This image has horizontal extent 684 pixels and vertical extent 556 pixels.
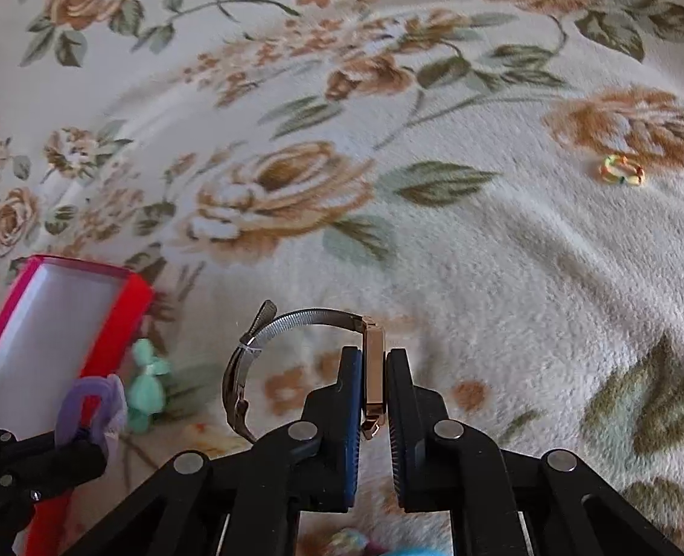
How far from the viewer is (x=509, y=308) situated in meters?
0.153

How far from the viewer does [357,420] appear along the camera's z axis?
8.7 cm

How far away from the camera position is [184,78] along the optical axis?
396 mm

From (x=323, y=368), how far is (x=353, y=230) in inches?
3.23

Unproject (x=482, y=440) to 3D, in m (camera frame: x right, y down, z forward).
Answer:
(0.031, 0.037, 0.074)

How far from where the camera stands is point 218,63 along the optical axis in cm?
38.6

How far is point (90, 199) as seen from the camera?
40.3 centimetres

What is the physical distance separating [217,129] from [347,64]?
0.150 meters

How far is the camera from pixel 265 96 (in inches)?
13.84

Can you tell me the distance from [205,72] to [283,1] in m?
0.130

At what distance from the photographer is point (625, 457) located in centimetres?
9.9

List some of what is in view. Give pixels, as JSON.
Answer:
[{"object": "gold-cased metal-band wristwatch", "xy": [300, 361]}]

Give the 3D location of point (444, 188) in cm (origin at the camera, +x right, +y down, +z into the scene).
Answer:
(6.0, -5.3, 20.8)

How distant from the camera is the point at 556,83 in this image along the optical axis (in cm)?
24.2

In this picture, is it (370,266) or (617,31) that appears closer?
(370,266)

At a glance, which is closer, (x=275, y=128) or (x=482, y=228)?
(x=482, y=228)

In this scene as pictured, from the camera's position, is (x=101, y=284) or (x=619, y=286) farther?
(x=101, y=284)

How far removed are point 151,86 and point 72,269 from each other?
26.2 centimetres
